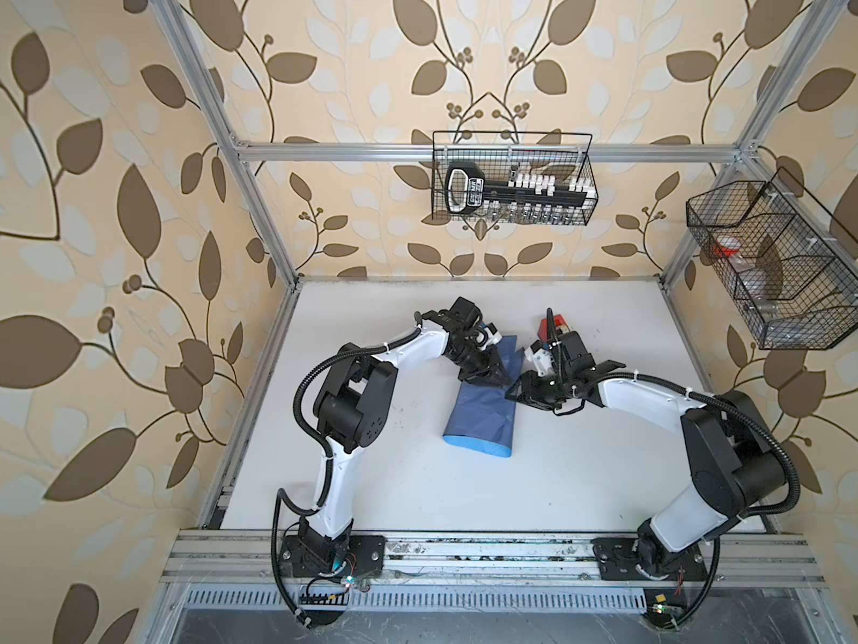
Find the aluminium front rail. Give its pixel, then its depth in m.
(197, 558), 0.764 m
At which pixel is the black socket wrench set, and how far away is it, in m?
(525, 198), 0.847 m
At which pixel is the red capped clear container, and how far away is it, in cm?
(726, 245), 82.1 cm
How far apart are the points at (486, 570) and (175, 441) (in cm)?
64.9
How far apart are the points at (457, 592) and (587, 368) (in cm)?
47.2
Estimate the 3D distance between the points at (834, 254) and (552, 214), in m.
0.501
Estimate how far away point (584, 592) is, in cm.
71.9
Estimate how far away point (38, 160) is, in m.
0.522
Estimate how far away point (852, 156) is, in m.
0.691
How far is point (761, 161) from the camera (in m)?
0.889
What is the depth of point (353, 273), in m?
1.243
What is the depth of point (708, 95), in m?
0.850
